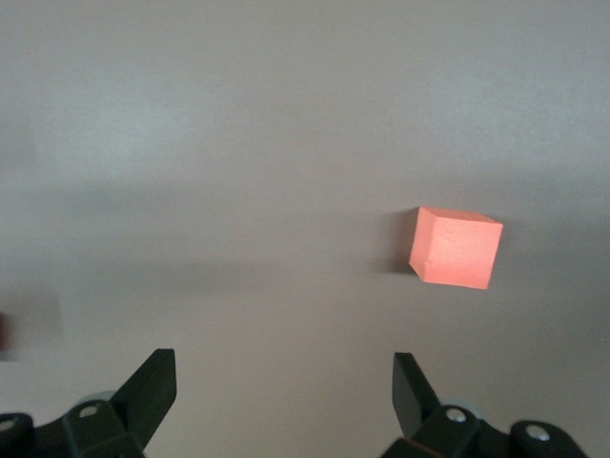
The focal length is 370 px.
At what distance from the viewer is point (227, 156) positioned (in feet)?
1.243

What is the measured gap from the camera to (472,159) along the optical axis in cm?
36.6

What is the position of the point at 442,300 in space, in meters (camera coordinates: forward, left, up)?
(0.399, -0.146, -0.072)

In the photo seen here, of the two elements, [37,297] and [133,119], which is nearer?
[133,119]

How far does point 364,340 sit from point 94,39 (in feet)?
1.369

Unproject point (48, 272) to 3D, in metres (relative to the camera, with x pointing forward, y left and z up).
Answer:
(0.418, 0.296, -0.045)

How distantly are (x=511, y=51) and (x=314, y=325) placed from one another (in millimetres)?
338

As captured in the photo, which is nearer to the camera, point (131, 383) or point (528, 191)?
point (131, 383)

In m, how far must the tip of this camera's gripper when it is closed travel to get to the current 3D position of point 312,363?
0.274

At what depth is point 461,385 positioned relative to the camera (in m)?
0.419

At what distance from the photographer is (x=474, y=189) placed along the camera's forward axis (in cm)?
37.2

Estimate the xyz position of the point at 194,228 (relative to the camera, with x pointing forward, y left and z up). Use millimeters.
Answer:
(397, 122, 5)

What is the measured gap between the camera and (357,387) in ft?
1.401

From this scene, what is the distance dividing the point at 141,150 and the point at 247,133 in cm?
11.3

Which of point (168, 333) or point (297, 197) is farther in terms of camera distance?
point (168, 333)

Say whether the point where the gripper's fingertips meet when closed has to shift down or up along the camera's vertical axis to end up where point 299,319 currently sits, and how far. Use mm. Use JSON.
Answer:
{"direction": "down", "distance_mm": 34}

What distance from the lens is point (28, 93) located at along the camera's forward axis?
376 millimetres

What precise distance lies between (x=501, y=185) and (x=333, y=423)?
0.328 m

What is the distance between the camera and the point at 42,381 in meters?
0.449

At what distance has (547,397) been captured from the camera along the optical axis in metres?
0.416

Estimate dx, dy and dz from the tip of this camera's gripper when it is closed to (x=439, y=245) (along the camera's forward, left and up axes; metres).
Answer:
(0.161, -0.127, 0.051)

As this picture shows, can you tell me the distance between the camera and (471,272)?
32.9cm

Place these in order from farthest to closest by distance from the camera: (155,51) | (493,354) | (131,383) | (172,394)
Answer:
(493,354) > (155,51) > (172,394) > (131,383)

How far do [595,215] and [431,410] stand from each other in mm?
368

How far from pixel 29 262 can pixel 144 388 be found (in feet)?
1.298

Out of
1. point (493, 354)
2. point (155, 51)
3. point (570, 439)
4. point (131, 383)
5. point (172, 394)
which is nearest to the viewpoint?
point (570, 439)

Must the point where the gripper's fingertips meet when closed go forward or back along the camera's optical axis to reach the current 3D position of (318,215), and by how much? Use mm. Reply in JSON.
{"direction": "forward", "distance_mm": 222}
